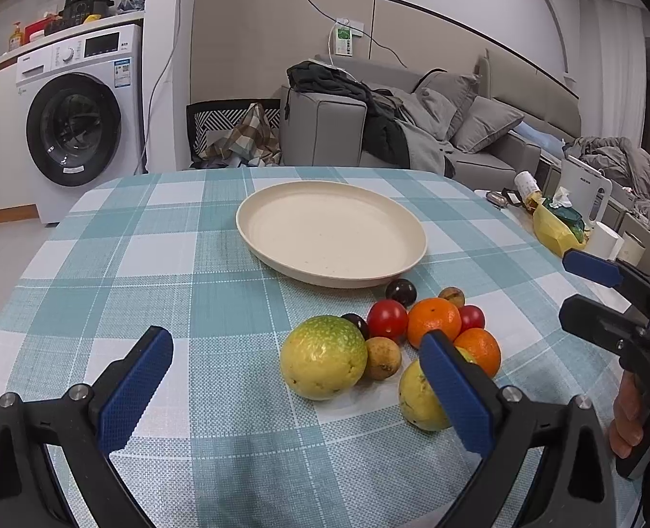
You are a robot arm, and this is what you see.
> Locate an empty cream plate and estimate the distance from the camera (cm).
(332,243), 30.5 centimeters
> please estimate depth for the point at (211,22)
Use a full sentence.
The camera's distance to the point at (211,22) comes out to 106.0 centimeters.
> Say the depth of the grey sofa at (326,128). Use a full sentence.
The grey sofa at (326,128) appears at a camera distance of 92.0 centimeters.
